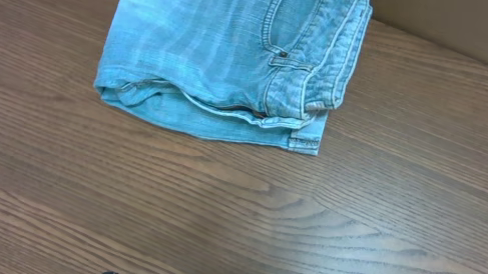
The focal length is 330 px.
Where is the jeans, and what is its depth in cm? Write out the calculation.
Location: (225, 66)
Edge pixels: (106, 41), (349, 76)
Size in the image = √((349 - 106)² + (76 - 41)²) = 246 px
Actual size ≈ 25.5 cm
Depth = focal length · actual size / size in the image = 330 · 25.5 / 246 = 34.2 cm
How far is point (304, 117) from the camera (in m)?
0.322
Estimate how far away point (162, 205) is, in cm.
35.6
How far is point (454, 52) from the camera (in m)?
0.417
